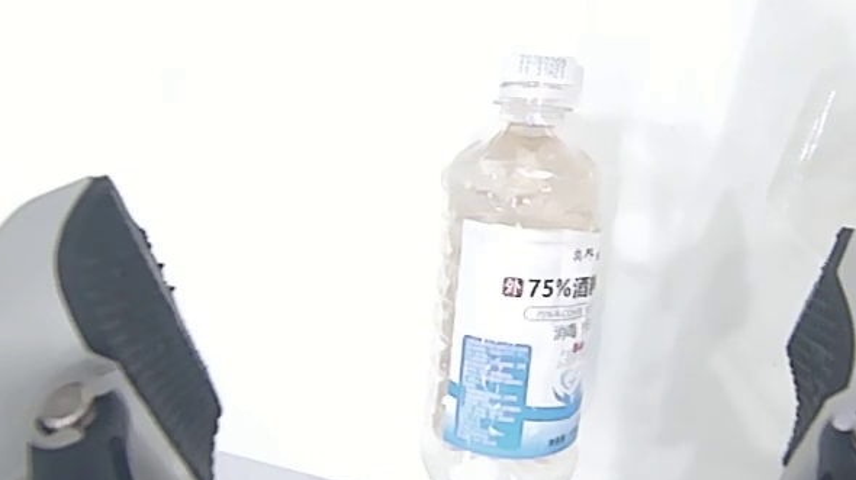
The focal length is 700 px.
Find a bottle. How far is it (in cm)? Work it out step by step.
Position in the image: (520, 193)
Edge pixels: (442, 277), (594, 289)
Apparent size = √((594 − 442)² + (289 − 277)²) = 152 px
Actual size ≈ 5.8 cm
Depth = focal length × actual size ÷ apparent size = 700 × 5.8 ÷ 152 = 26.7 cm
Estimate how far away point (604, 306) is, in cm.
32.3
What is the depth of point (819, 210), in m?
0.309
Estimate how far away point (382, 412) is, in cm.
33.8
